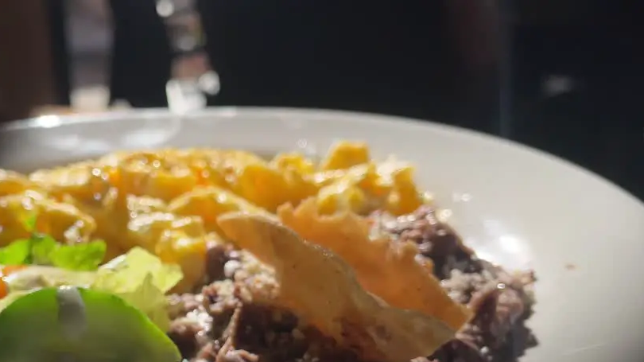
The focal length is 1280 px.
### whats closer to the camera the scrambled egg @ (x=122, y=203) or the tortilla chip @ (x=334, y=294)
the tortilla chip

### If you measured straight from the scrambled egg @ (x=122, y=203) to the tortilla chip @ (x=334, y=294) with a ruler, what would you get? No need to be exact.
5 inches

